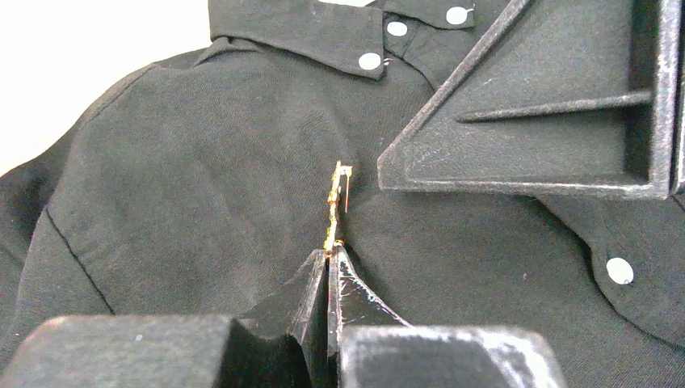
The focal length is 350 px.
What's farther from the viewpoint: point (x=258, y=162) or point (x=136, y=289)?
point (x=258, y=162)
Who's farther from the camera here, point (x=131, y=249) or point (x=561, y=209)?
point (x=561, y=209)
Compute the depth of the tiny golden maple-leaf-shaped metal brooch at (x=337, y=201) in camera coordinates. Answer in mm. Digits only.
155
farther from camera: point (x=237, y=274) or point (x=472, y=347)?
point (x=237, y=274)
What's the range from the camera to point (x=224, y=264)? Answer in mm. Digits only.
146
Determine the distance from point (x=472, y=347) to the tiny golden maple-leaf-shaped metal brooch at (x=337, y=201). Answer in mm. Digits only.
125
